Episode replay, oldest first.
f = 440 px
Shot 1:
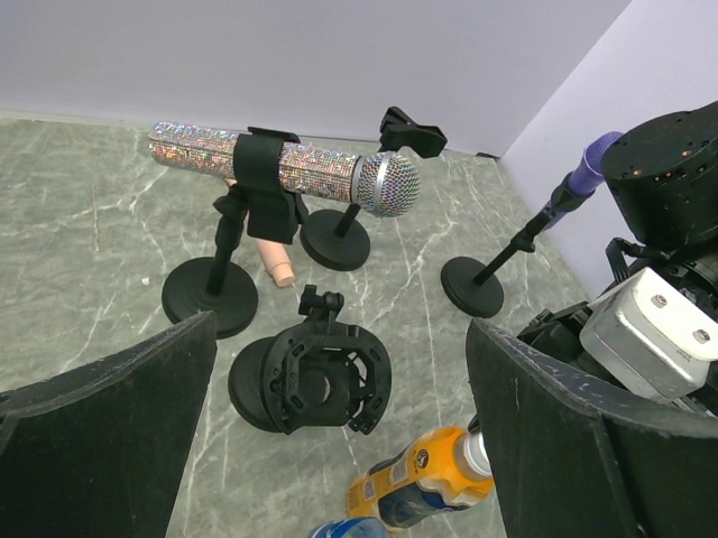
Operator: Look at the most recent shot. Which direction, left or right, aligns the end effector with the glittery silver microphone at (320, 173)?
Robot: Left
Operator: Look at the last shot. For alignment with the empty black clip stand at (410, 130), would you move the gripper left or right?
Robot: Right
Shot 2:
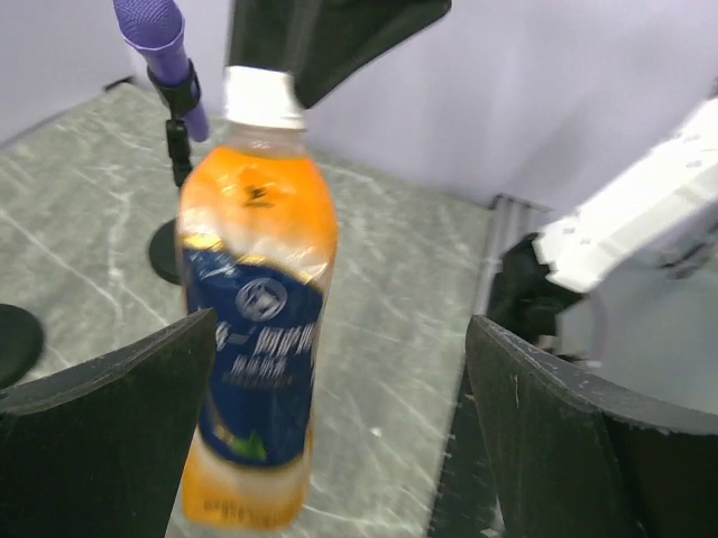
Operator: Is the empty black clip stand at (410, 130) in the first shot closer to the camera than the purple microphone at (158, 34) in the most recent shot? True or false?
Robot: False
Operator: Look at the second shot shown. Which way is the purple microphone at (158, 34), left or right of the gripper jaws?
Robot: Left
